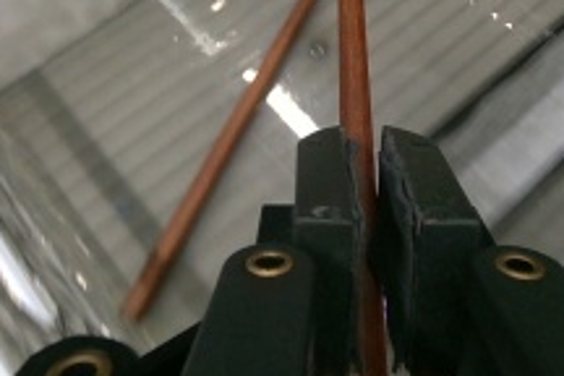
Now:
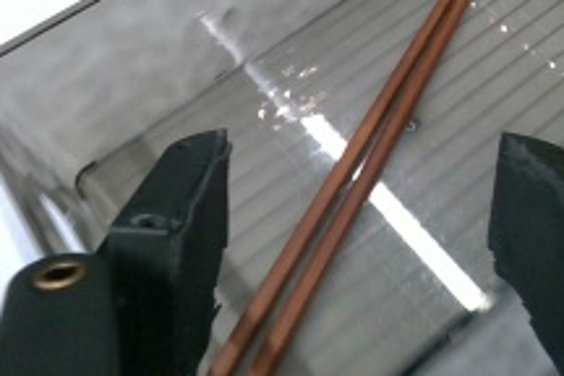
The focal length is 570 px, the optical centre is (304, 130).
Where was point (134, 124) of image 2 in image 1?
[29, 55]
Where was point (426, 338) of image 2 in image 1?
hidden
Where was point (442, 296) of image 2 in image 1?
hidden
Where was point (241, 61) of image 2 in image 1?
out of view
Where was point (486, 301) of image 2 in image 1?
hidden
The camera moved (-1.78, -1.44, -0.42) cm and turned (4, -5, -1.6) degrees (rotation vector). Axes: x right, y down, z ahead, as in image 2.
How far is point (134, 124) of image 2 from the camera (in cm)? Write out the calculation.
Match in image 1: (29, 55)
Lens distortion: small
With the camera's turn undone = (29, 55) rotated by (-4, 5, 1.6) degrees = (91, 91)
Disparity in x = 91 - 134 = -43 px
Pixels from centre = 91 - 304 = -213 px
Depth = (focal length × move right - pixels from centre × move ahead) / disparity = (570 × (-1.78) - (-213) × (-0.42)) / (-43) = (-1014.6 - 89.46) / (-43) = -1104.06 / (-43) = 25.7 cm
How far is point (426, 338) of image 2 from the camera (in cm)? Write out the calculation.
Match in image 1: hidden, so can't triangulate
Depth ≈ 19.6 cm
